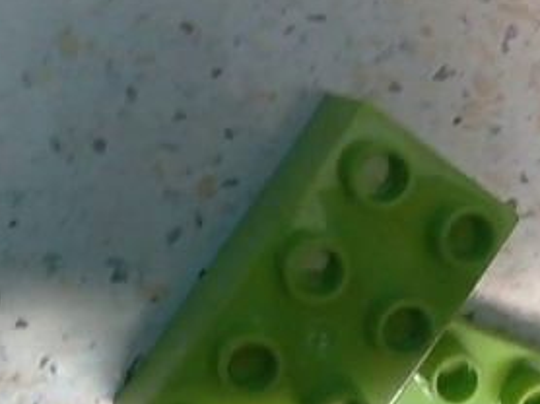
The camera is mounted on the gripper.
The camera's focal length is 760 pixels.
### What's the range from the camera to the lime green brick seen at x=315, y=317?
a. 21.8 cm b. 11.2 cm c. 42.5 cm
b

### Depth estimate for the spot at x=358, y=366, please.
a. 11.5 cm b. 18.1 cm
a

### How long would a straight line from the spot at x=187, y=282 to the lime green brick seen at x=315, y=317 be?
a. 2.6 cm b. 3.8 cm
a

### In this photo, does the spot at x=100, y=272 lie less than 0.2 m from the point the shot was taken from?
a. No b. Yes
b

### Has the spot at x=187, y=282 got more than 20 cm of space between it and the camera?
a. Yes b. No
b

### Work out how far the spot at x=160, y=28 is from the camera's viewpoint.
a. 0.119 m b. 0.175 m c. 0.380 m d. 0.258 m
a

